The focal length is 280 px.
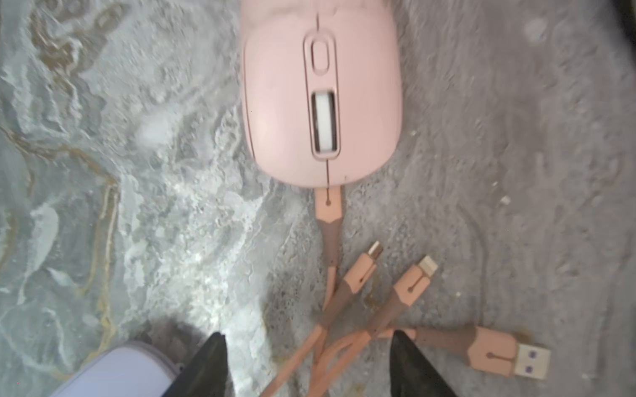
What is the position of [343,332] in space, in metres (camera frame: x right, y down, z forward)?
(0.010, 0.052, 0.119)

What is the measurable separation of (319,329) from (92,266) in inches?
4.05

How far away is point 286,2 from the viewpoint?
95mm

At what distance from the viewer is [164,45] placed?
0.124m

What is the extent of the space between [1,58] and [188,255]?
12.7 cm

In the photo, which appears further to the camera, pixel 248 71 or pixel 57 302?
pixel 57 302

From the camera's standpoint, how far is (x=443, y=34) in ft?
0.398

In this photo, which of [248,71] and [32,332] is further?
[32,332]

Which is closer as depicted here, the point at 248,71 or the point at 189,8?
the point at 248,71

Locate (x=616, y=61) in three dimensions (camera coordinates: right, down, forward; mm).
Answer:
(124, -53, 119)

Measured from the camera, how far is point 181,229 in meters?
0.122

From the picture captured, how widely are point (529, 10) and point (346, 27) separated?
0.087 m

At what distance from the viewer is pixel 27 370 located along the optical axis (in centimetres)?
12.2

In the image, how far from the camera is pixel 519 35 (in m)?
0.120

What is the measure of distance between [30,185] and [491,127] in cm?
20.6

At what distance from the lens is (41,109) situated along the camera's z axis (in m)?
0.125

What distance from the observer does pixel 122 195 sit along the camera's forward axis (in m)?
0.123
